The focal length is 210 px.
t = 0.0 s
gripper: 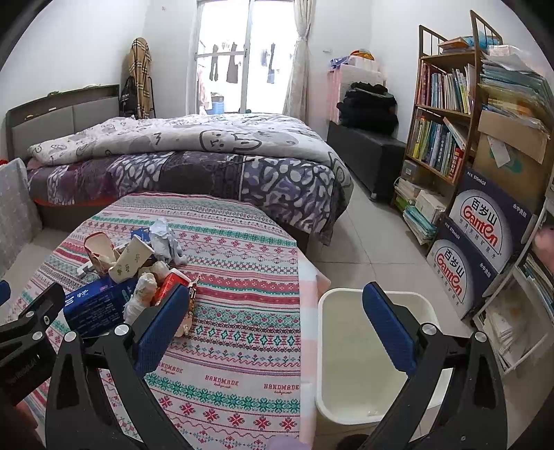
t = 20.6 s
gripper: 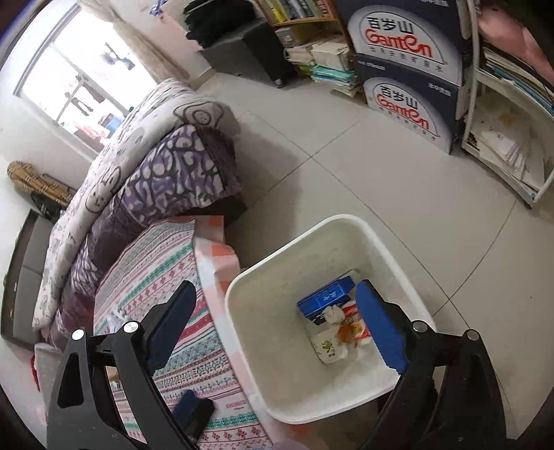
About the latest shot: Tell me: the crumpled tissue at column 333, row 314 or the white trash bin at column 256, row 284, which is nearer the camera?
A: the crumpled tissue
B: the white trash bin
B
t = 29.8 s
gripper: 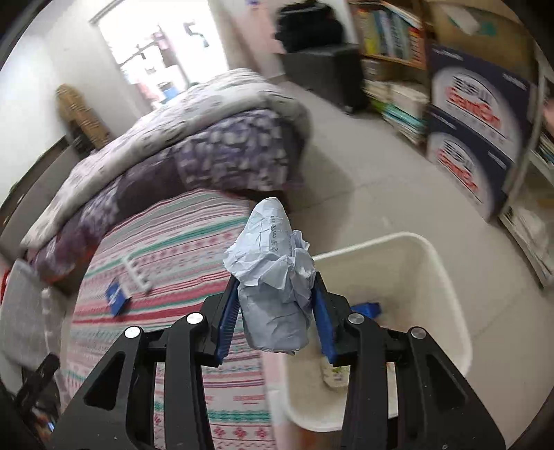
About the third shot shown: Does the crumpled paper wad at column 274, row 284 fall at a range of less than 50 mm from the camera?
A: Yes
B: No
B
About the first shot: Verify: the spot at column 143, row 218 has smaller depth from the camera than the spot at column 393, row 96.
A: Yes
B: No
A
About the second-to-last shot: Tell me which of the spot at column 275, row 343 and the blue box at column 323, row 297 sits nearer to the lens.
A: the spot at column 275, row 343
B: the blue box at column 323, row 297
A
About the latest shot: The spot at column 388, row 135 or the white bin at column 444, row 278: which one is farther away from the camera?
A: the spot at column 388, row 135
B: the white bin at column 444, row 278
A
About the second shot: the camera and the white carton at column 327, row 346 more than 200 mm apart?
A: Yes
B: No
A
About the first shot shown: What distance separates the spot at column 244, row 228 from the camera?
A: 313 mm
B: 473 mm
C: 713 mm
B
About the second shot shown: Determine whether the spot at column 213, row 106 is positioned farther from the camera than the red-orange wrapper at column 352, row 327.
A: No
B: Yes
B
